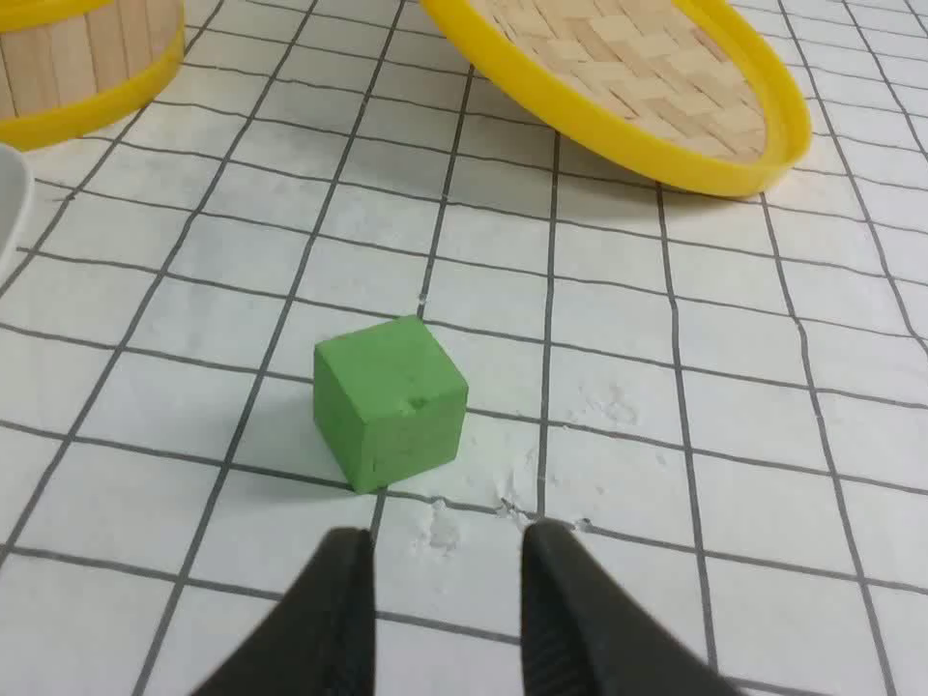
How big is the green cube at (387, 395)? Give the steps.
Real size ≈ 4.7 cm
Edge pixels: (362, 330), (418, 474)
Apparent size = sqrt((418 - 362)^2 + (474 - 330)^2) = 155 px
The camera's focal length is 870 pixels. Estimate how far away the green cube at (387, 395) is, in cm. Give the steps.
Distance from the camera = focal length * real size / apparent size = 870 * 4.7 / 155 = 26.4 cm
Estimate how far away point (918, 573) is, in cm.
25.9
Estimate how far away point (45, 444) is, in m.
0.26
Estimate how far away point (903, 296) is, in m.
0.36
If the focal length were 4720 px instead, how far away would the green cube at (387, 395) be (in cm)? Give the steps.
Distance from the camera = focal length * real size / apparent size = 4720 * 4.7 / 155 = 143.1 cm
